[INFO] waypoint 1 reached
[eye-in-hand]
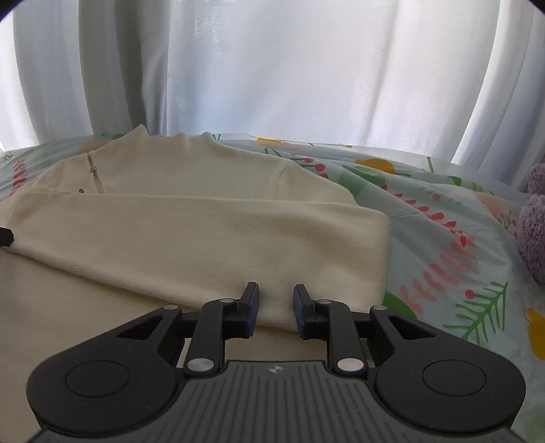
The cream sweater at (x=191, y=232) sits 0.19 metres from the camera.
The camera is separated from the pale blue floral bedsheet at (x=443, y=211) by 0.24 metres.
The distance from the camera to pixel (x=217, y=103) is 0.36 metres.
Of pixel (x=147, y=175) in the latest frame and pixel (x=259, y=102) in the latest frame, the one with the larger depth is pixel (x=259, y=102) in the latest frame.
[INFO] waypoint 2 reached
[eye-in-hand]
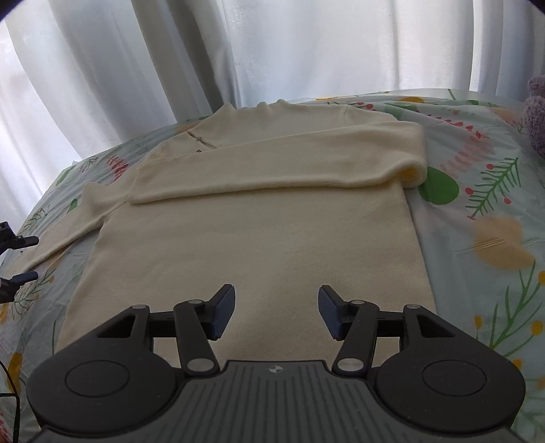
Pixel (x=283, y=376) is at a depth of 0.05 metres.
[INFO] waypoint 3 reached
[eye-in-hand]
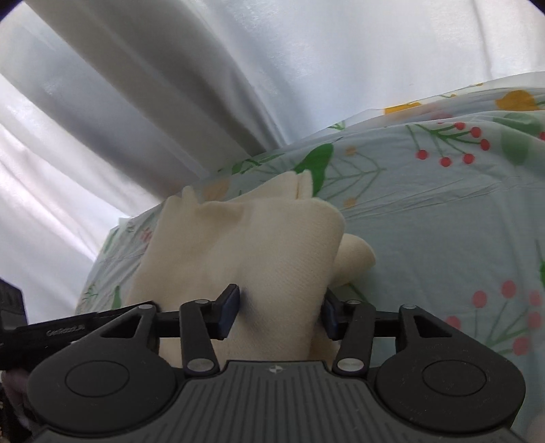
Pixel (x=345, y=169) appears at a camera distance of 0.25 metres.
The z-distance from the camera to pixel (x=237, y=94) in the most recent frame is 0.32 metres.
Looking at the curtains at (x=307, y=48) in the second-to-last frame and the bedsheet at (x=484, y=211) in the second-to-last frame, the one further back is the curtains.
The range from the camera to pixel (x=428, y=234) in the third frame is 0.17 metres.
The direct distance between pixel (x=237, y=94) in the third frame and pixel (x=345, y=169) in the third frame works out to 0.19 metres.
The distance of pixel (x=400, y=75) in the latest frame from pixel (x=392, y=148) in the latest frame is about 0.13 metres.
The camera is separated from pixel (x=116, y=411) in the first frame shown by 0.03 metres.
